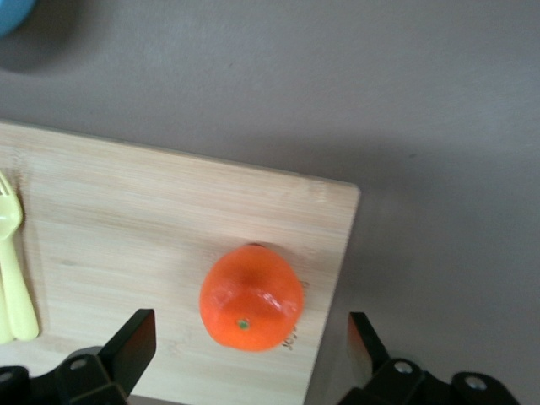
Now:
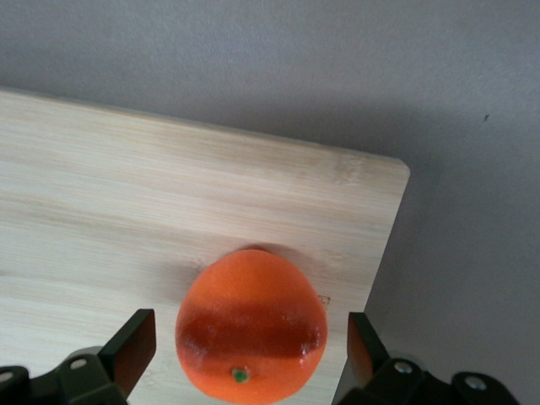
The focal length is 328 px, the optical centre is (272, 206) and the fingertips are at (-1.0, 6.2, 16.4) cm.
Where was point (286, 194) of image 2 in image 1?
[276, 207]
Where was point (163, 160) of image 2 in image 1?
[192, 184]
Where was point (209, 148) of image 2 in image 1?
[224, 175]
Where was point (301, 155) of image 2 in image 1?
[285, 181]
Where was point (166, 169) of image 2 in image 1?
[194, 189]
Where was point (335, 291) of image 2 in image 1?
[311, 278]
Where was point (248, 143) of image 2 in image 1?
[250, 172]
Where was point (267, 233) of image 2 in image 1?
[263, 234]
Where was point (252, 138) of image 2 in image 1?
[253, 169]
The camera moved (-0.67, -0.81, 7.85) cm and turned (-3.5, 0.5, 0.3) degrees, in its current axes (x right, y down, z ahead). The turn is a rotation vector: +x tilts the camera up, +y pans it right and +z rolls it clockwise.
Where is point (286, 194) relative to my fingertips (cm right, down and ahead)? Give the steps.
Match in image 1: (276, 207)
Lens distortion: small
Without the rotation = (276, 207) rotated by (3.5, -0.5, -0.3) degrees = (273, 187)
Shift in x = 273 - 286 = -13 px
Pixels from centre = 273 - 272 = 1 px
Depth = (focal length · move right - pixels from centre · move ahead) / shift = (328 · (-0.67) - 1 · 7.85) / (-13) = (-219.76 - 7.85) / (-13) = -227.61 / (-13) = 17.5 cm
Right of the camera = (x - centre x) · depth / focal length = (286 - 272) · 17.5 / 328 = 0.7 cm
Down from the camera = (y - centre y) · depth / focal length = (194 - 206) · 17.5 / 328 = -0.6 cm
From the fingertips = (right, down, depth) - fingertips = (0.7, -0.6, 17.5) - (-1.0, 6.2, 16.4) = (1.7, -6.8, 1.1) cm
Between the fingers? no
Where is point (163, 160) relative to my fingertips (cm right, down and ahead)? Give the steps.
Match in image 1: (192, 184)
Lens distortion: small
Without the rotation = (192, 184) rotated by (3.5, -0.5, -0.3) degrees = (188, 164)
Shift in x = 188 - 163 = 25 px
Pixels from centre = 188 - 272 = -84 px
Depth = (focal length · move right - pixels from centre · move ahead) / shift = (328 · (-0.67) - (-84) · 7.85) / 25 = (-219.76 - (-659.4)) / 25 = 439.64 / 25 = 17.6 cm
Right of the camera = (x - centre x) · depth / focal length = (163 - 272) · 17.6 / 328 = -5.8 cm
Down from the camera = (y - centre y) · depth / focal length = (160 - 206) · 17.6 / 328 = -2.5 cm
From the fingertips = (right, down, depth) - fingertips = (-5.8, -2.5, 17.6) - (-1.0, 6.2, 16.4) = (-4.8, -8.7, 1.2) cm
Between the fingers? no
